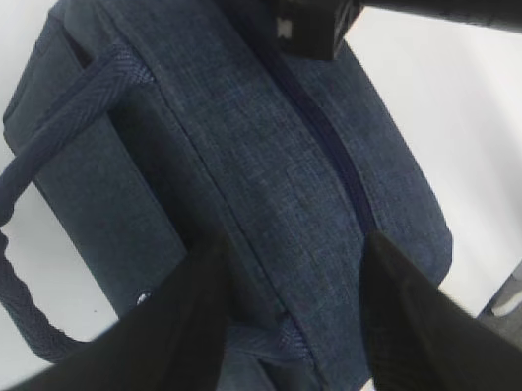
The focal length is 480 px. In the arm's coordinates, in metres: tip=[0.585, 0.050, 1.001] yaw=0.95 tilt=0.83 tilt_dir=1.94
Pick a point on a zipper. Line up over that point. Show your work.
Zipper: pixel (316, 120)
Where the gripper would land: (101, 285)
Offset right in the picture ≈ 0.039 m
Offset up in the picture ≈ 0.064 m
Picture right, in the arm's axes = (cos(yaw), sin(yaw)) = (cos(0.95), sin(0.95)) = (0.582, 0.813)
Picture up, in the arm's axes = (-sin(yaw), cos(yaw)) = (-0.813, 0.582)
Move = offset right · picture right + offset up · picture up = 0.039 · (0.582, 0.813) + 0.064 · (-0.813, 0.582) = (-0.029, 0.069) m
New position = tip + move = (0.585, 0.050) + (-0.029, 0.069) = (0.556, 0.119) m
Length of the move = √((-0.029)² + 0.069²) = 0.075 m
Lined up already (within 0.02 m)? 0.075 ≥ 0.02, so no
